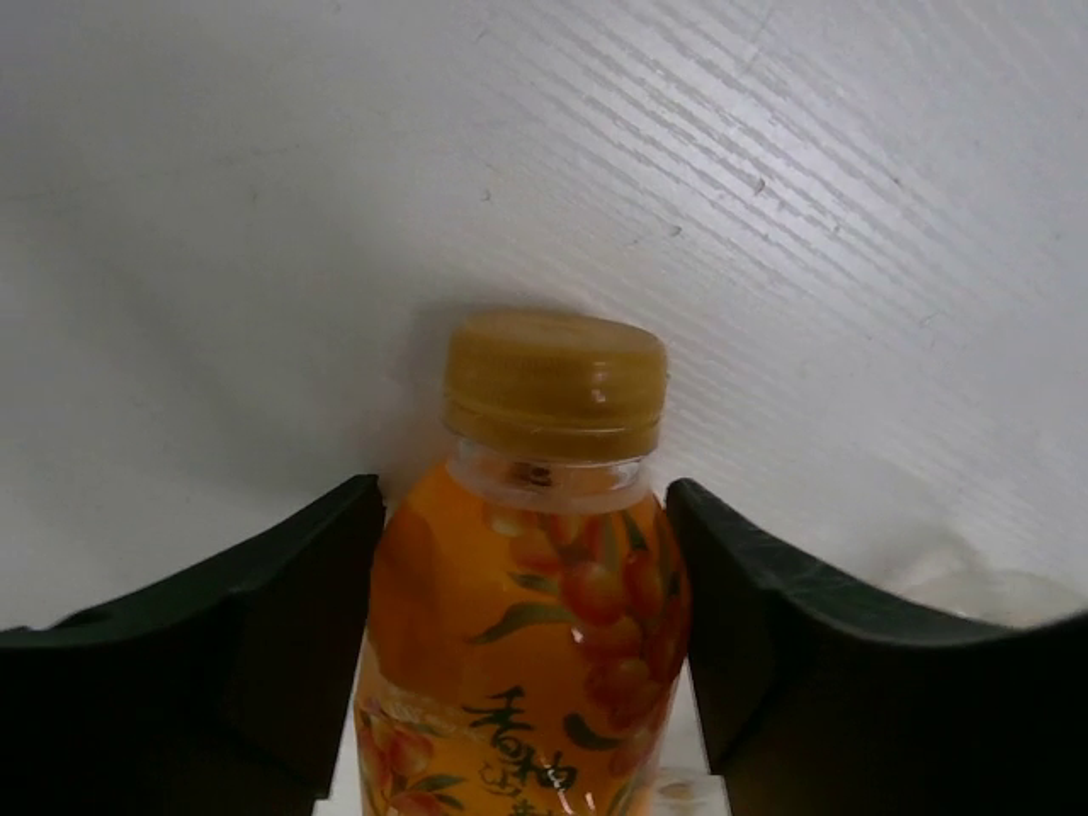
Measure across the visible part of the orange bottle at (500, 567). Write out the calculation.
Real span: about 5.8 cm
Edges: (376, 551), (690, 592)
Span in the image = sqrt((690 - 376)^2 + (592 - 551)^2) = 317 px
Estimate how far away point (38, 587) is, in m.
0.147
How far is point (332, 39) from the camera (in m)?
0.115
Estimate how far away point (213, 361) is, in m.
0.134
